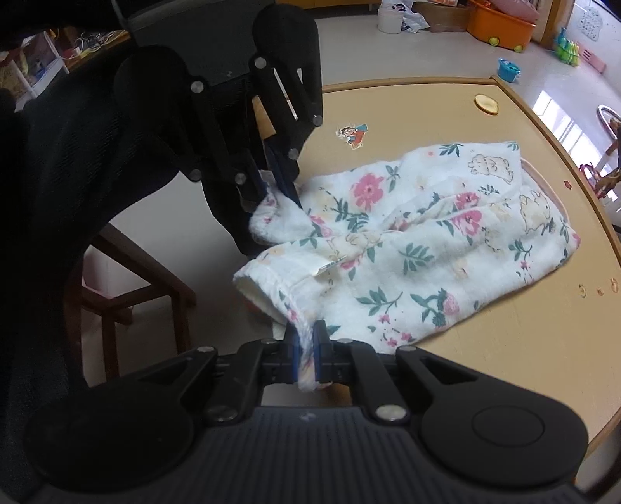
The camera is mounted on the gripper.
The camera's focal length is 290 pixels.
Q: How much is the distance from the wooden chair seen at x=139, y=295 to the garment seen at x=427, y=240?
[A] 12.1 centimeters [B] 37.5 centimeters [C] 66.0 centimeters [D] 21.3 centimeters
A: C
Q: Is it the case that the garment seen at x=427, y=240 lies farther from the camera than the surface at x=196, y=269?
[A] Yes [B] No
A: B
Q: How much is the distance from the cartoon sticker seen at x=351, y=135 to the surface at x=215, y=57?
[A] 18.6 centimeters [B] 26.4 centimeters
A: A
Q: Give me the depth of the table seen at x=504, y=349.
[A] 31.1 centimeters [B] 18.3 centimeters [C] 10.8 centimeters
A: B
Q: which one is more distant the yellow disc seen at x=486, y=104 or the wooden chair seen at x=139, y=295
[A] the wooden chair [B] the yellow disc
A: A
Q: The surface at x=215, y=57 and the cartoon sticker seen at x=351, y=135: which is further from the camera?
[A] the cartoon sticker seen at x=351, y=135 [B] the surface at x=215, y=57
A: A
Q: When you look at this picture and think about how far things are from the camera, which would you say is nearer, the surface at x=404, y=149 or the surface at x=242, y=38?
[A] the surface at x=242, y=38 [B] the surface at x=404, y=149
A: A
Q: From where the camera stands, is the surface at x=333, y=20 or the surface at x=499, y=122 closer?
[A] the surface at x=499, y=122 [B] the surface at x=333, y=20
A: A
